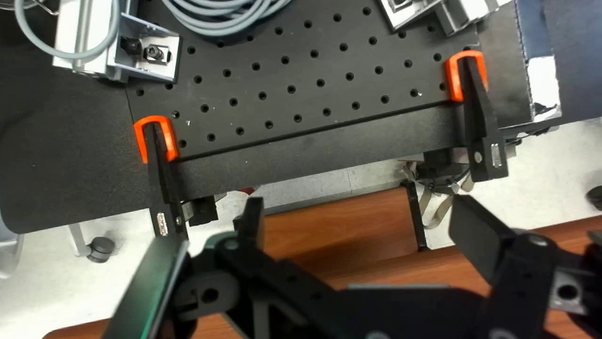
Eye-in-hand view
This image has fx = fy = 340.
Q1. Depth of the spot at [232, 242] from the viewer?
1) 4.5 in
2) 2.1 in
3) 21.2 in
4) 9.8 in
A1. 1) 4.5 in

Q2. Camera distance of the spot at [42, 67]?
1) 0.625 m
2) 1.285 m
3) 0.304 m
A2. 3) 0.304 m

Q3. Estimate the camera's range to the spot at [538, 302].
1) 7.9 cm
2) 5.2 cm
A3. 1) 7.9 cm

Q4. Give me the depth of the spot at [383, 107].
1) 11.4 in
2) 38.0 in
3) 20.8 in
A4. 1) 11.4 in

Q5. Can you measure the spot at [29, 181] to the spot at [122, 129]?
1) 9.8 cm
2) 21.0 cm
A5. 1) 9.8 cm

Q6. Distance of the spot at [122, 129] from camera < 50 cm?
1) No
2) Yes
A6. 2) Yes

